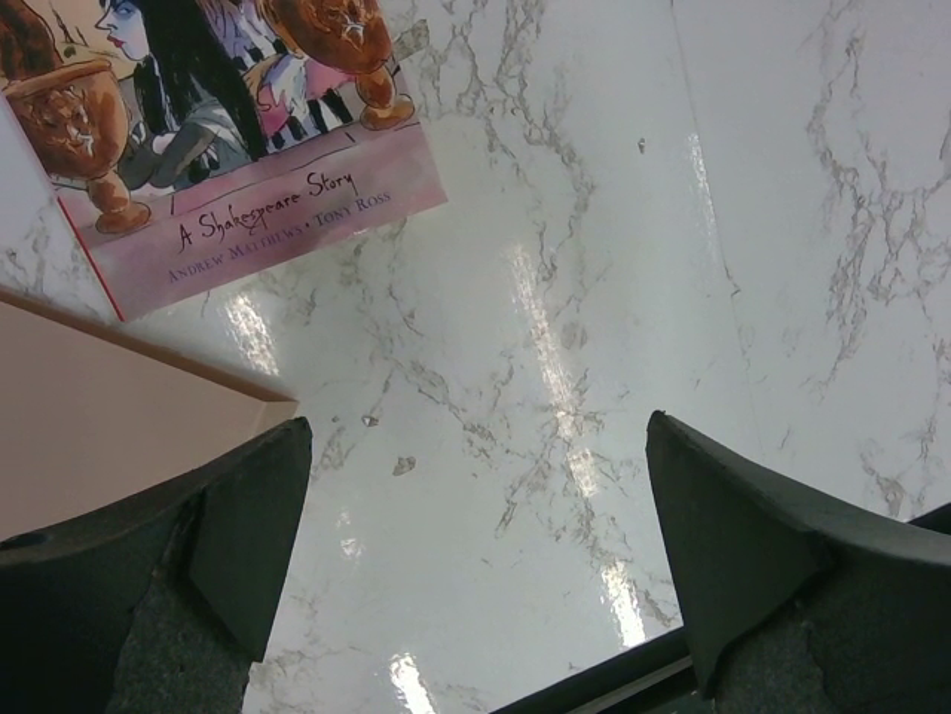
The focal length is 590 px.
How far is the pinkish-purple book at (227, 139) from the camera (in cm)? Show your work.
Actual size ≈ 12.9 cm
Edge pixels: (41, 162), (414, 116)
Size in the image = sqrt((414 - 41)^2 + (162 - 116)^2) = 376 px
Distance from the camera = focal length * actual size / size in the image = 590 * 12.9 / 376 = 20.2 cm
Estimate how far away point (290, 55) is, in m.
0.20
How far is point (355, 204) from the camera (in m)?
0.21
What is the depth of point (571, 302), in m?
0.25
